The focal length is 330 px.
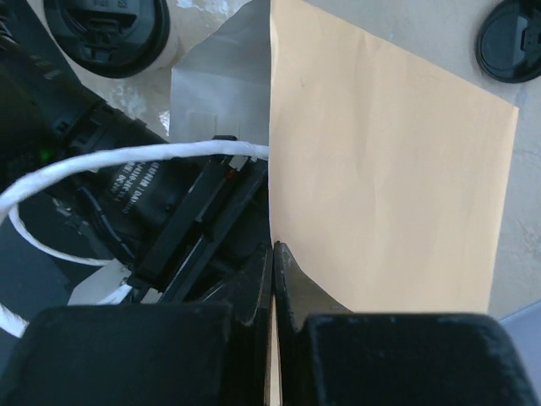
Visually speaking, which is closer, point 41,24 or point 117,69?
point 117,69

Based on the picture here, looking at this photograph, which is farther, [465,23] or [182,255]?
[465,23]

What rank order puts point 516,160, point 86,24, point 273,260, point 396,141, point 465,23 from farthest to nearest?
point 516,160 → point 465,23 → point 86,24 → point 396,141 → point 273,260

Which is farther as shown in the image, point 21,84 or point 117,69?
point 117,69

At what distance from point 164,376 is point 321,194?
150mm

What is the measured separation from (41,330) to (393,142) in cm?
19.5

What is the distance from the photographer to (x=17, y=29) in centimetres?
34.0

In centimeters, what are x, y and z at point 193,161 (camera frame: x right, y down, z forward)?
(-4.5, -2.5, 18.1)

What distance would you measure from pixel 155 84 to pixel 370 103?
10.53 inches

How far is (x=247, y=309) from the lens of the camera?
0.07m

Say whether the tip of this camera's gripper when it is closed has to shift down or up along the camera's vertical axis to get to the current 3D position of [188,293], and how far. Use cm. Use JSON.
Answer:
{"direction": "down", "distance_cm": 2.7}

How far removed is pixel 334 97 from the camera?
0.576 ft

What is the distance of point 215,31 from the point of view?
35.2 cm

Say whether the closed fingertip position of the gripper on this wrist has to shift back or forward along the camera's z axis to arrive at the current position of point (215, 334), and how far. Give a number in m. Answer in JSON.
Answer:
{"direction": "back", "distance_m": 0.116}

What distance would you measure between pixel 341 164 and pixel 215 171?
0.219 ft

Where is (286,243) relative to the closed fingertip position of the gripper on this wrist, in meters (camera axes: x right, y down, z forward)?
(0.006, -0.001, 0.008)

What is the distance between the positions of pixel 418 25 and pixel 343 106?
263mm

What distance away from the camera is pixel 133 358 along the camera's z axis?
3.1 cm

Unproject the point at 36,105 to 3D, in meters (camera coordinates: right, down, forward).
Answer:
(-0.099, -0.042, 0.136)

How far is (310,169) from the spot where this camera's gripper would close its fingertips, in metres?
0.05

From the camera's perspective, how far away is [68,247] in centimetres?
40.1

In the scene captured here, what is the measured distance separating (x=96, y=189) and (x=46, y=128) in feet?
0.11

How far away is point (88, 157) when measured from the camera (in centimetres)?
14.1

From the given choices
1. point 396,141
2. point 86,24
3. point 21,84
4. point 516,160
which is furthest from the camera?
point 516,160

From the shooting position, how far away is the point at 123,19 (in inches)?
9.53

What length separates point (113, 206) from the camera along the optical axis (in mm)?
162

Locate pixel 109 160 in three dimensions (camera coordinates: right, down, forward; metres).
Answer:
(-0.074, -0.021, 0.147)
